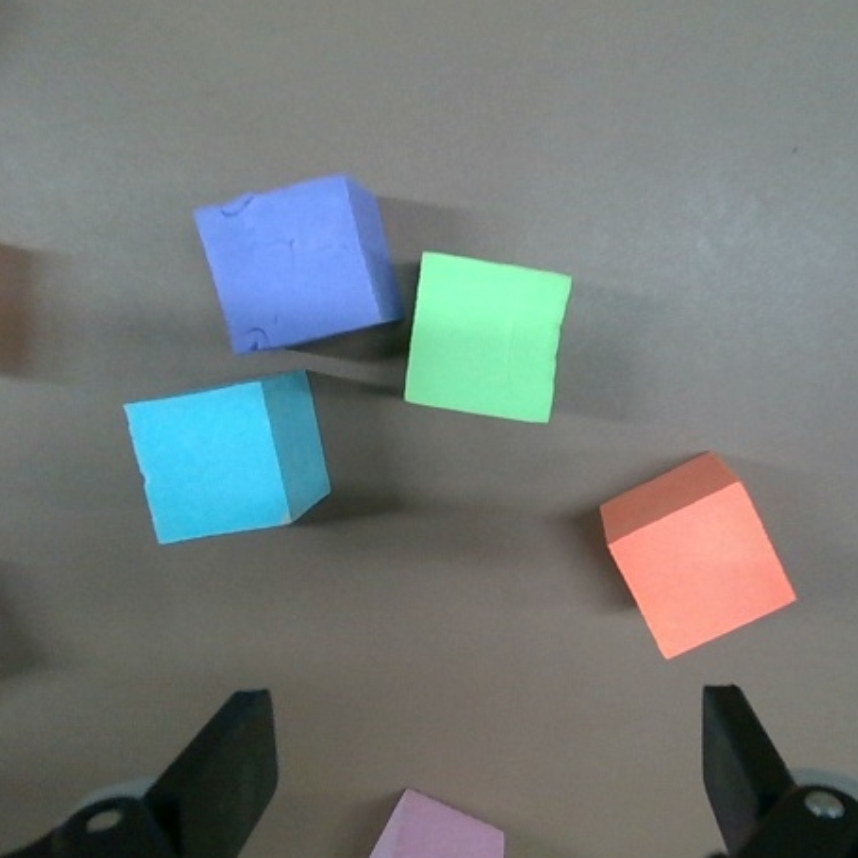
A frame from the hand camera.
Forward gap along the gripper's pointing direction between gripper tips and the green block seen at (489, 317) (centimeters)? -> around 13.5 centimeters
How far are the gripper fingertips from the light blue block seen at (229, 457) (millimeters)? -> around 185 millimeters
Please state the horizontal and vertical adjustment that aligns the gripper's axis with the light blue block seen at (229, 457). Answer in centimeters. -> left: 11.5 centimeters, up: 3.4 centimeters
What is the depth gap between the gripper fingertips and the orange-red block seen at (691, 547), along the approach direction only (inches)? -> around 5.5 inches
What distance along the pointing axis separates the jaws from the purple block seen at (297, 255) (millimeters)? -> around 136 millimeters
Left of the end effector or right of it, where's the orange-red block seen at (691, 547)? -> right
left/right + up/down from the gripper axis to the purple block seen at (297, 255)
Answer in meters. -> left: 0.082 meters, up: 0.114 meters
